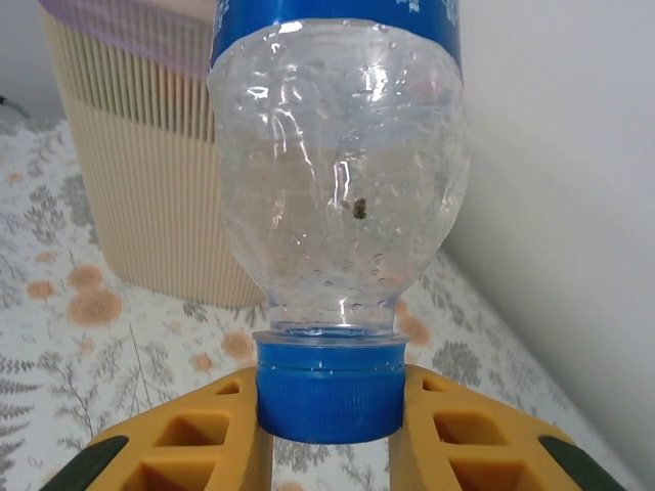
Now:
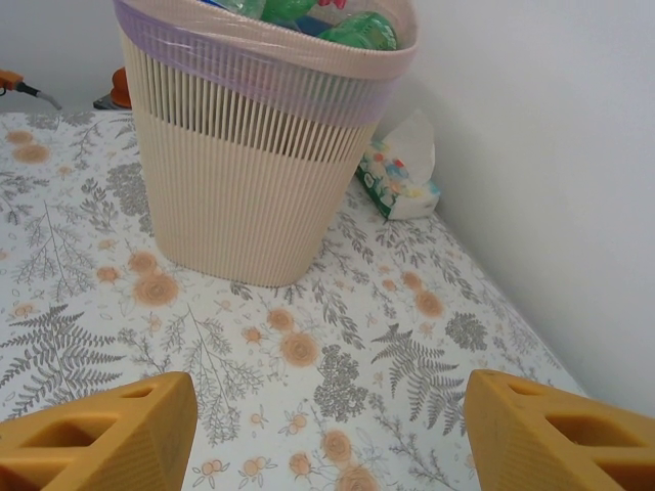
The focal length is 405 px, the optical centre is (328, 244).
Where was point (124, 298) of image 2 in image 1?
[55, 316]
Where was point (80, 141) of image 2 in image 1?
[38, 148]
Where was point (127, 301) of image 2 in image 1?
[58, 320]
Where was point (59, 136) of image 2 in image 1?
[17, 143]
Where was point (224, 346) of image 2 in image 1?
[166, 375]
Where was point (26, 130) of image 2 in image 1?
out of view
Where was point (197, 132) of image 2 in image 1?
[124, 118]
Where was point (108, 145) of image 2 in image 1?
[69, 153]
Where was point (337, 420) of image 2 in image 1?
[294, 470]
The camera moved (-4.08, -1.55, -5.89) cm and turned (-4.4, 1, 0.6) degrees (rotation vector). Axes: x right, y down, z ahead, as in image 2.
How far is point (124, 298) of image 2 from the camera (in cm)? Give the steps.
Match in image 1: (55, 316)
Lens distortion: small
Without the rotation = (55, 316) rotated by (4.4, -1, -0.6) degrees = (48, 288)
Shift in x = 48 - 124 = -76 px
Pixels from centre = 48 - 328 = -280 px
Depth = (focal length × move right - pixels from centre × move ahead) / shift = (405 × (-4.08) - (-280) × (-5.89)) / (-76) = (-1652.4 - 1649.2) / (-76) = -3301.6 / (-76) = 43.4 cm
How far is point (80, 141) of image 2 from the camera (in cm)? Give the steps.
Match in image 1: (38, 148)
Lens distortion: small
Without the rotation = (38, 148) rotated by (4.4, -1, -0.6) degrees = (20, 116)
Shift in x = 20 - 80 = -60 px
Pixels from centre = 20 - 328 = -308 px
Depth = (focal length × move right - pixels from centre × move ahead) / shift = (405 × (-4.08) - (-308) × (-5.89)) / (-60) = (-1652.4 - 1814.12) / (-60) = -3466.52 / (-60) = 57.8 cm
